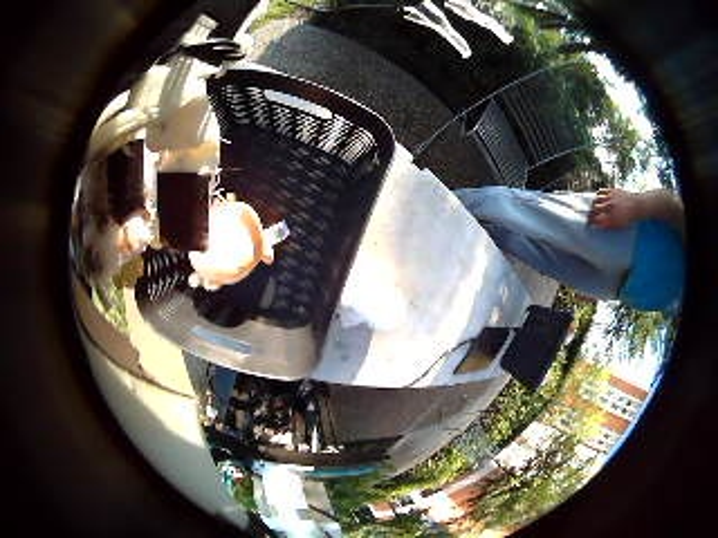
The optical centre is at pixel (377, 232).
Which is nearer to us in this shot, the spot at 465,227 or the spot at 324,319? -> The spot at 324,319
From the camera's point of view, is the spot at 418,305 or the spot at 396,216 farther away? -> The spot at 418,305
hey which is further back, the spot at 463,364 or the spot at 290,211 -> The spot at 463,364
